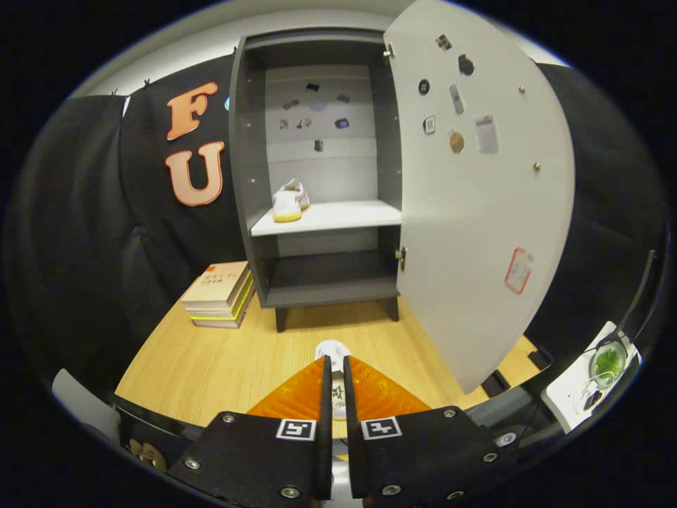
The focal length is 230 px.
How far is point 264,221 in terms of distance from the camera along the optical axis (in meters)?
0.552

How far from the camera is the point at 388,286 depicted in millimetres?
585

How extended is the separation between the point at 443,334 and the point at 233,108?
670mm

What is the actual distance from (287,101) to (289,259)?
0.640 meters

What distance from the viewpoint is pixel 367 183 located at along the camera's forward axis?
737 mm

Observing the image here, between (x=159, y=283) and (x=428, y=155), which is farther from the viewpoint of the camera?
(x=159, y=283)

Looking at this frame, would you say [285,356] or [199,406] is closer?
[199,406]

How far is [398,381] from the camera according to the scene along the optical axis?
0.404 metres

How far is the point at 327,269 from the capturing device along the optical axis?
0.703 m

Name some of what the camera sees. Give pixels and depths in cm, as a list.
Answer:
- wooden table [206, 360]: 46.9 cm
- shoe cabinet [316, 176]: 71.8 cm
- yellowish sole [287, 217]: 51.3 cm

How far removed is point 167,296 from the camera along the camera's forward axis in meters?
0.983

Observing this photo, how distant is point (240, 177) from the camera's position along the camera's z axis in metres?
0.446

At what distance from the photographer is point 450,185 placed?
0.306 metres

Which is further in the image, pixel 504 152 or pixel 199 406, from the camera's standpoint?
pixel 199 406

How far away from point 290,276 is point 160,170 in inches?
33.64

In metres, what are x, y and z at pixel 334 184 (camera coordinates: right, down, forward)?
(-0.012, -0.263, 0.733)

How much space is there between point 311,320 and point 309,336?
0.079 metres

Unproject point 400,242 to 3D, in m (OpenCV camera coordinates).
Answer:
(0.147, -0.033, 0.539)
